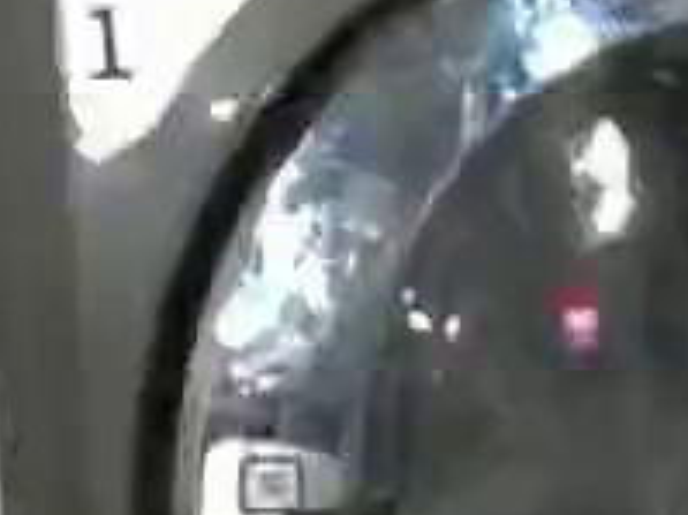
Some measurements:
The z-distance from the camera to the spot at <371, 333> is 0.547 metres.
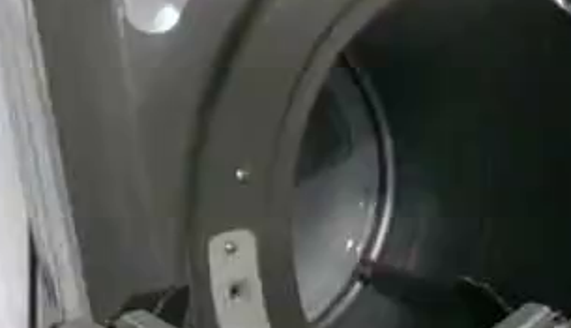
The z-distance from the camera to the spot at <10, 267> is 1.116 metres.
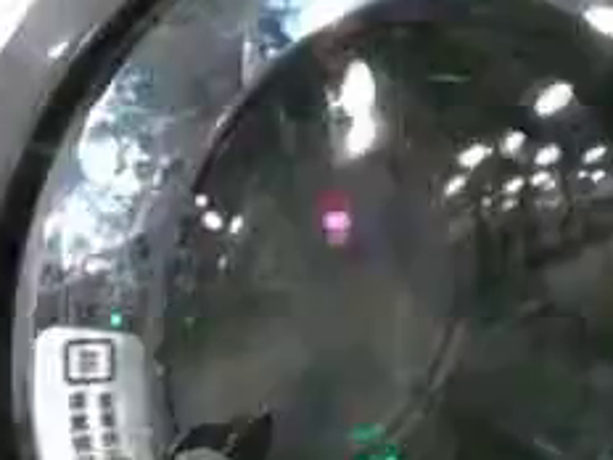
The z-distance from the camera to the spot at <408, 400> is 0.599 metres.
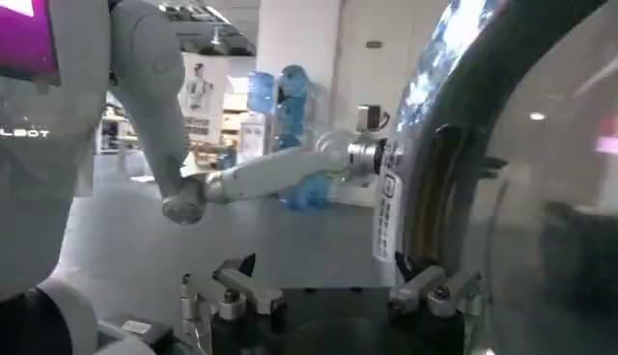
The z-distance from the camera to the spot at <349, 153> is 0.587 metres.
